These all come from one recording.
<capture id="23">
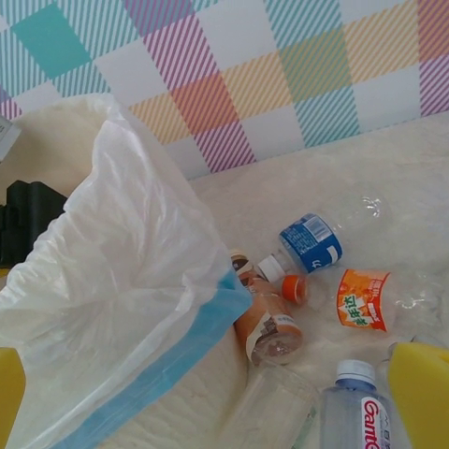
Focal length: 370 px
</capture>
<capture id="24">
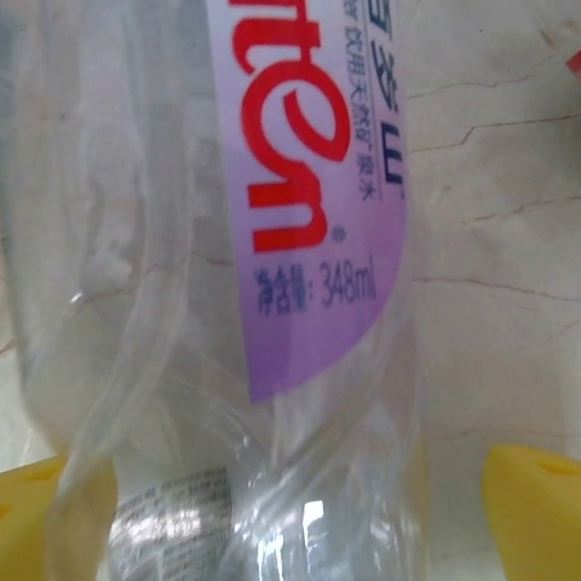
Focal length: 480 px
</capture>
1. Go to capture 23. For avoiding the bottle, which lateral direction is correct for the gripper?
Left.
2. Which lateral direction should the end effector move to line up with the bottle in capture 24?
Left.
